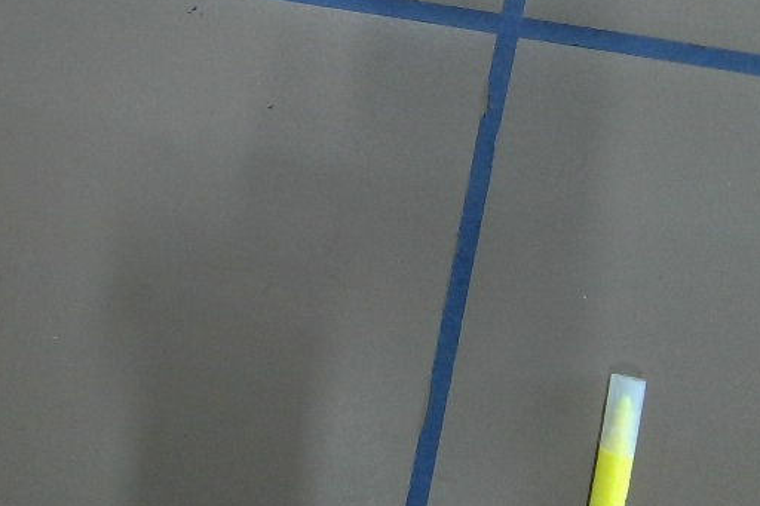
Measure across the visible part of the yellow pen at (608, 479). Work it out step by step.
Physical span: about 1.8 cm
Opposite edges: (592, 477), (630, 484)
Apparent span = sqrt((630 - 592)^2 + (484 - 477)^2) = 39 px
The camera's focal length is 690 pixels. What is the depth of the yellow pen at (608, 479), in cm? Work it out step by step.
Depth = focal length * physical span / apparent span = 690 * 1.8 / 39 = 31.8 cm
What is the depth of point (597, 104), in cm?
33.4
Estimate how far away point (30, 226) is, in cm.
35.9
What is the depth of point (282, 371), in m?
0.345
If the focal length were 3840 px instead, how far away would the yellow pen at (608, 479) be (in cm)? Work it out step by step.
Depth = focal length * physical span / apparent span = 3840 * 1.8 / 39 = 177.2 cm
